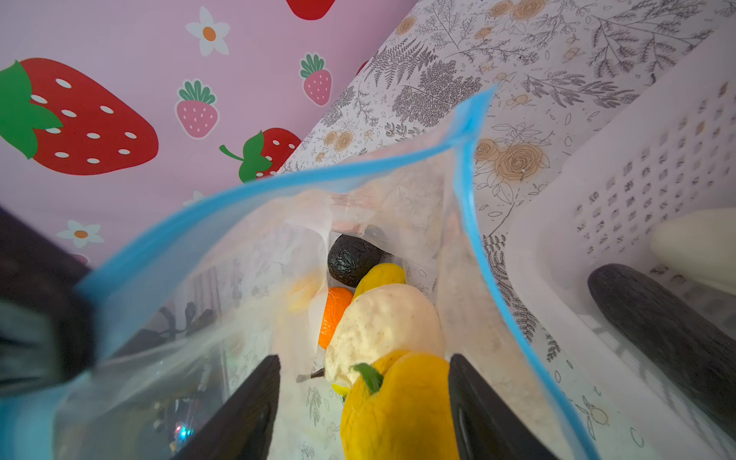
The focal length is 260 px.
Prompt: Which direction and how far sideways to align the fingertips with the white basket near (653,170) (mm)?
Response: 166mm to the right

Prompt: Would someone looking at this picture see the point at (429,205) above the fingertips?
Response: yes

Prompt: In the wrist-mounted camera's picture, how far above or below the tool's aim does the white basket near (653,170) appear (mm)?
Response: 47mm up

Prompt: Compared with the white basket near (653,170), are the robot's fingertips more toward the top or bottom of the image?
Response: bottom

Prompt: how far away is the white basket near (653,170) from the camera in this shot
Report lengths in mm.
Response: 146mm

